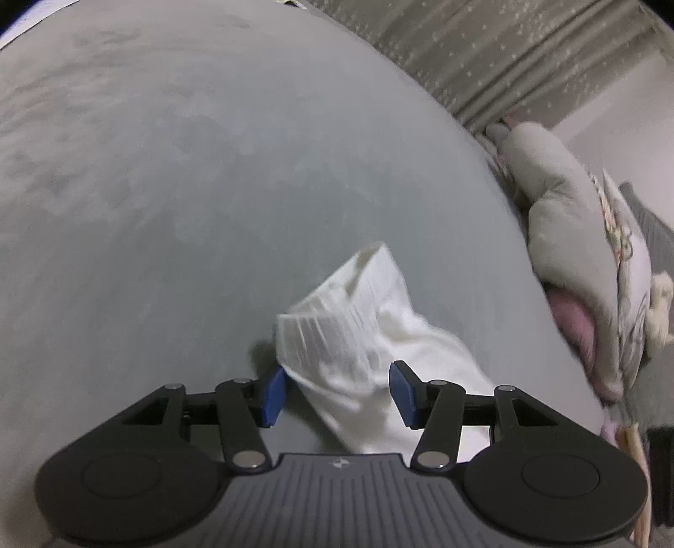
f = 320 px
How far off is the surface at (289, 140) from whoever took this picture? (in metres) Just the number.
0.249
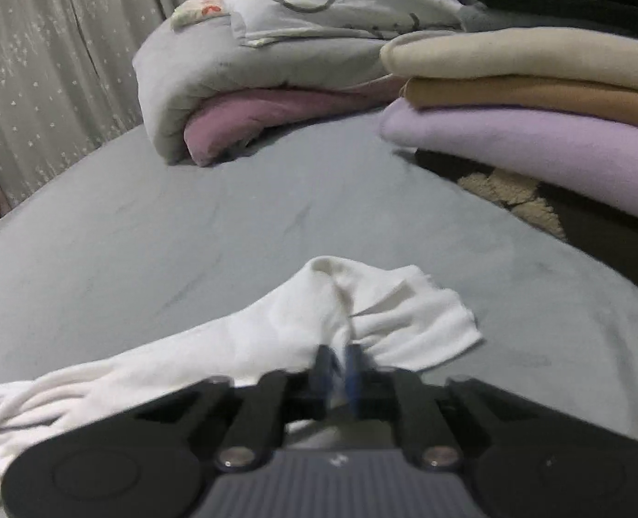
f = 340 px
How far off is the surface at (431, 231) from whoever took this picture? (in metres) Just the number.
0.220
